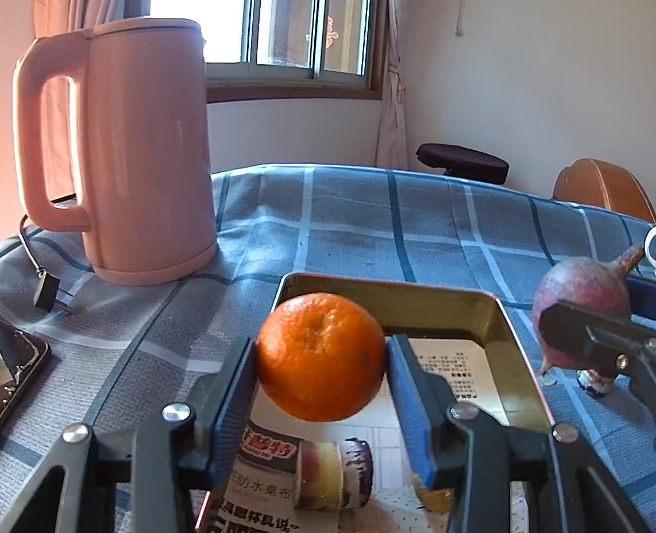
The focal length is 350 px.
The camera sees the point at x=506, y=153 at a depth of 87 in.
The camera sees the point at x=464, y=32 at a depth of 78 in.
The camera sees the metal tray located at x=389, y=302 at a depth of 9 in.
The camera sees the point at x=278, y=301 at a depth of 8 in.
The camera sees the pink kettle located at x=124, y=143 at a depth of 9 in.
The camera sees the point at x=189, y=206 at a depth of 12 in.
